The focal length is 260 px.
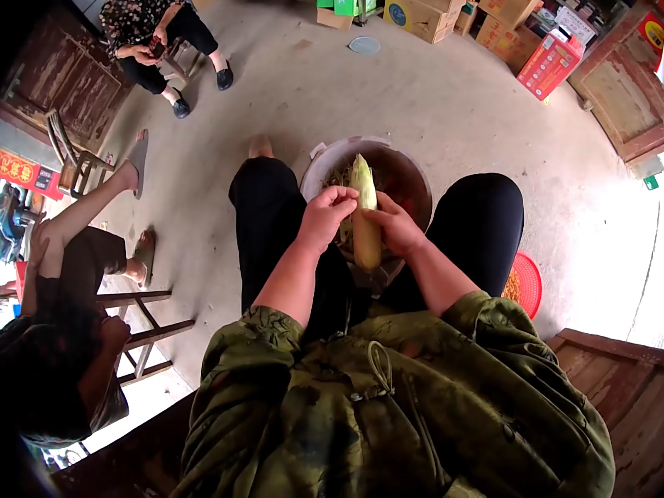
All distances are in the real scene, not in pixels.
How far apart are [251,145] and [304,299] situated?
77.4cm

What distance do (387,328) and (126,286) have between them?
128.9cm

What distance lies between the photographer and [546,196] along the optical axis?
34.04 inches

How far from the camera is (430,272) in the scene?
399 mm

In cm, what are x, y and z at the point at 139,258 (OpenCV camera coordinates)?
(-90.0, 5.2, 93.7)

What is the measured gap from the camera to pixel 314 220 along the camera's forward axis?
0.425 m

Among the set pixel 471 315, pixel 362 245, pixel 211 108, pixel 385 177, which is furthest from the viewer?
pixel 211 108

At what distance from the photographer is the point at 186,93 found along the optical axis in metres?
1.061

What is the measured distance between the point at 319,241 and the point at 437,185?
0.662 metres

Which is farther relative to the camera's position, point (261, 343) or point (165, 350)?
point (165, 350)

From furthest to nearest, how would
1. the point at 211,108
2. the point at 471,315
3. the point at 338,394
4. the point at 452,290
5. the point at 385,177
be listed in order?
the point at 211,108 → the point at 385,177 → the point at 452,290 → the point at 471,315 → the point at 338,394

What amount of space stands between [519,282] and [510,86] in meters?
1.074

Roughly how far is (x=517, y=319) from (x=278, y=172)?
0.514 meters

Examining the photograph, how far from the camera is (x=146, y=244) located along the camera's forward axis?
0.969 m

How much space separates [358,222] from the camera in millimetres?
478

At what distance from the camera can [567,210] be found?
86.6cm

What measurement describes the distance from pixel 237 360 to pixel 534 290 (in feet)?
3.261

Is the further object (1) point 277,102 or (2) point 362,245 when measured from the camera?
(1) point 277,102

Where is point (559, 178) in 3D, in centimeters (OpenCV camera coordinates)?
(114.5, -35.9, 87.9)

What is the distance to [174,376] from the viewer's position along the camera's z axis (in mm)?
912

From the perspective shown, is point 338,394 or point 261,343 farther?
point 261,343

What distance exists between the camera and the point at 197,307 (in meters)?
0.928

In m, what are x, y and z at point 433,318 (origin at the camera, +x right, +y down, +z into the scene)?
(0.137, 0.096, 0.321)
